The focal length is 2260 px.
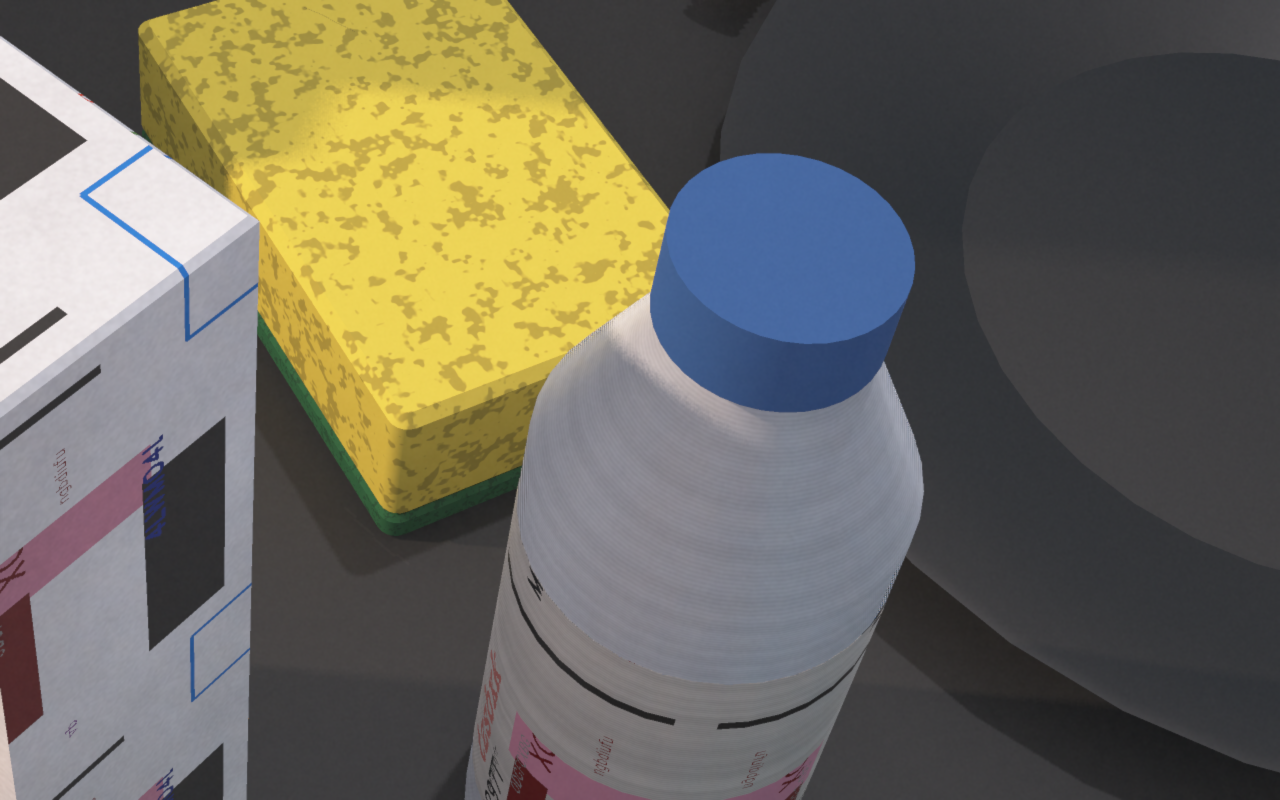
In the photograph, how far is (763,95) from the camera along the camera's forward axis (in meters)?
0.461

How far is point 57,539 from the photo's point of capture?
220mm

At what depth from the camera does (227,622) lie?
0.875 ft

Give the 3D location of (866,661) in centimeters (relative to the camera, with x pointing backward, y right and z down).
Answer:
(-40.0, 4.0, 4.6)

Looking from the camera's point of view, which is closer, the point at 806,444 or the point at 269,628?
the point at 806,444

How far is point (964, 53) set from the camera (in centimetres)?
48.8

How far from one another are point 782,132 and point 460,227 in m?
0.085

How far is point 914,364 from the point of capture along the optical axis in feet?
1.411

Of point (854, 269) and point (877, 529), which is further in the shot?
point (877, 529)

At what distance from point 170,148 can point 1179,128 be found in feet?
0.708

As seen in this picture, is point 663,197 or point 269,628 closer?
point 269,628

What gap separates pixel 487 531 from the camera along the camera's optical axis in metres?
0.405

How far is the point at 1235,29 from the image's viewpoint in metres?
0.512

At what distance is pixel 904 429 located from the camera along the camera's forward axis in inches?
11.60

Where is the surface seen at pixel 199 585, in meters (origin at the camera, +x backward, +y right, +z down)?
(-0.254, -0.049, 0.021)

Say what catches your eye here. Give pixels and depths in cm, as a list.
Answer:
- sponge [407,221]: 40.1 cm

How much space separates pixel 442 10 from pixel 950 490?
13.4cm

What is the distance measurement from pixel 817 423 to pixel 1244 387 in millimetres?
200
